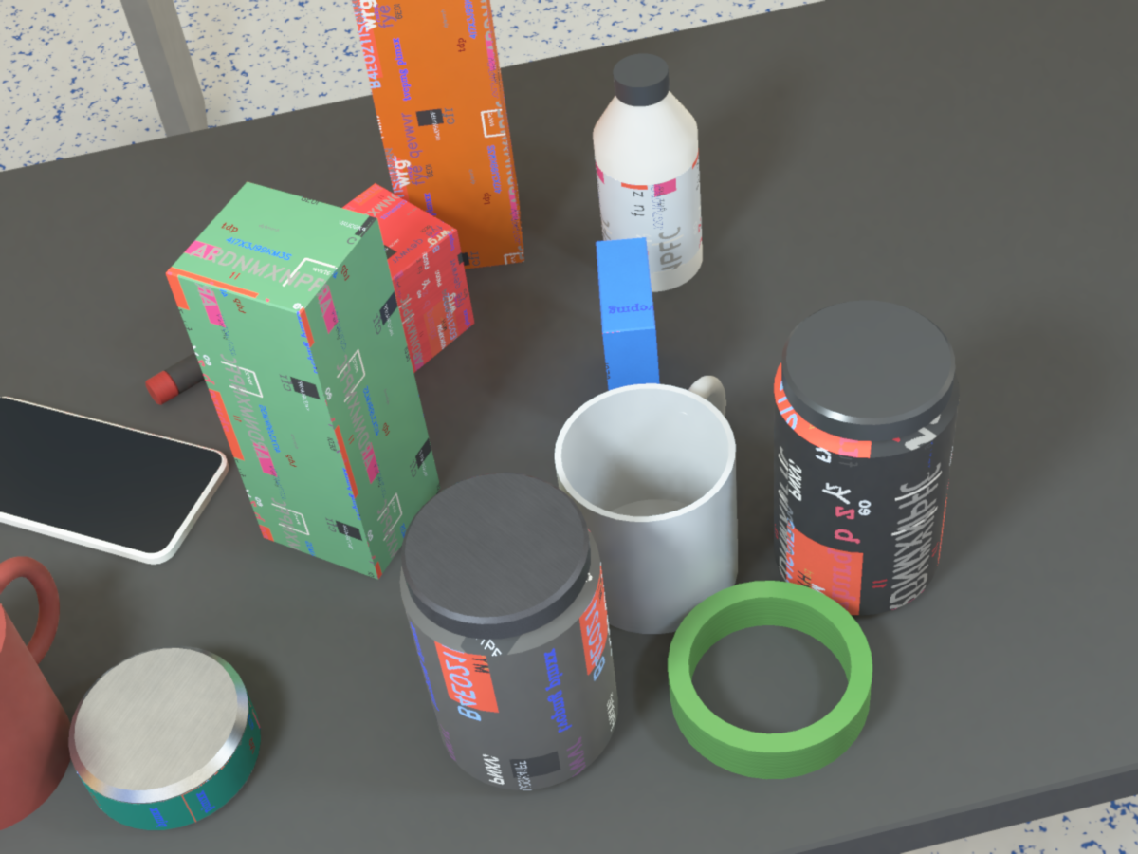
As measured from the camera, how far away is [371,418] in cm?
81.0

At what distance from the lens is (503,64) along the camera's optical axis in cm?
246.9

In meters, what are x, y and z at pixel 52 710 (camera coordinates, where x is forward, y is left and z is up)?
(0.797, 0.246, -0.135)

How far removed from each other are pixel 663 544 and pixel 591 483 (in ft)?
0.281

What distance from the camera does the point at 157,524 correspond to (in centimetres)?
89.7

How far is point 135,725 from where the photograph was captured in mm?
782

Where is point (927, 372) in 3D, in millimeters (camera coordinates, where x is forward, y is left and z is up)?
(734, -157, 24)

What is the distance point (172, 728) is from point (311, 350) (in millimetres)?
192

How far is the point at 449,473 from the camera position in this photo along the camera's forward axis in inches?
35.92

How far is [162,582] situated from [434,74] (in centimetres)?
30.9

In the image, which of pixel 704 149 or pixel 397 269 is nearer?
pixel 397 269

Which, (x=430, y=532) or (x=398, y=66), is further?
(x=398, y=66)

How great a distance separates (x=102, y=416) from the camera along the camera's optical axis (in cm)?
96.5

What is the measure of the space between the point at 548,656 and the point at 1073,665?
26.9 centimetres

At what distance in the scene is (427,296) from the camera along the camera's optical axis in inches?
36.99

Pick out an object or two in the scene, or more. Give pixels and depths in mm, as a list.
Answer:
- box [627,312]: 858 mm

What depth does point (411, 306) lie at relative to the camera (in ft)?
3.060
